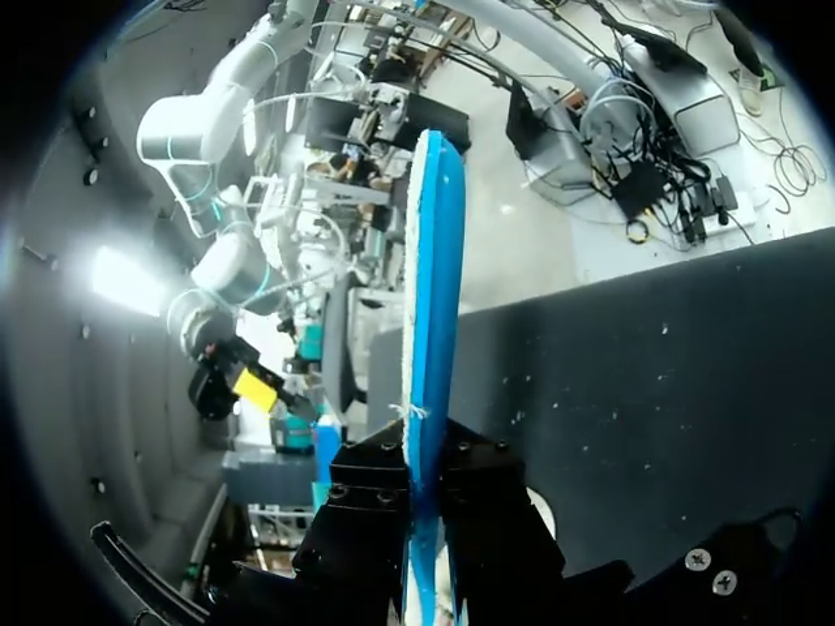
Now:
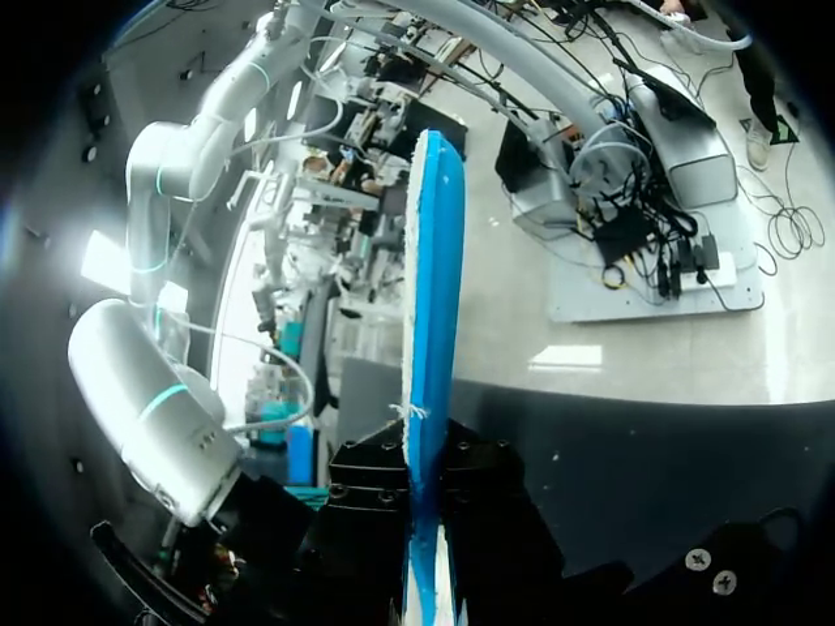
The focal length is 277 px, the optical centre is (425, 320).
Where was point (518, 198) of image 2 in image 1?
[532, 164]
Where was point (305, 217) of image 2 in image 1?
[316, 222]
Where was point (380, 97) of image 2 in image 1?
[376, 99]
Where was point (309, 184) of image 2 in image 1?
[317, 184]
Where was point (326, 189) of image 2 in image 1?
[335, 188]
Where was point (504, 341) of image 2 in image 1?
hidden
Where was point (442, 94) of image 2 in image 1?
[439, 88]
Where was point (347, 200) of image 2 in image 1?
[357, 196]
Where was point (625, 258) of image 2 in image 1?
[646, 212]
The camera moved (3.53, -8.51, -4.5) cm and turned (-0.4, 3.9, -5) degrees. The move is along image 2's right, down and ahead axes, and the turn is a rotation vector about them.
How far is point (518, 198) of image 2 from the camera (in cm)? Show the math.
In image 1: (532, 164)
Lens distortion: too large to triangulate
Depth ≈ 84.6 cm
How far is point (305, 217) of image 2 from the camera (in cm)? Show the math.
In image 1: (316, 222)
Lens distortion: too large to triangulate
Depth ≈ 336.2 cm
